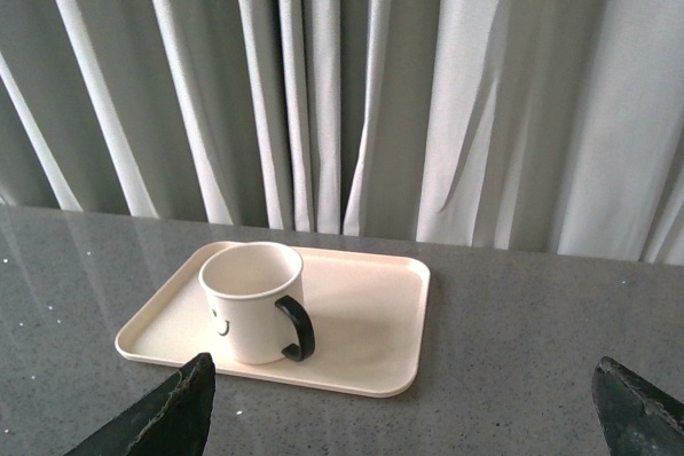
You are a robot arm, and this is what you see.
Which way should the end effector shift to line up with the mug, left or right?
Left
how far till the fingertips are even with the mug
Approx. 32.3 centimetres
Relative to the gripper, how far over to the left or right is the tray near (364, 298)?
1.2 centimetres to the left
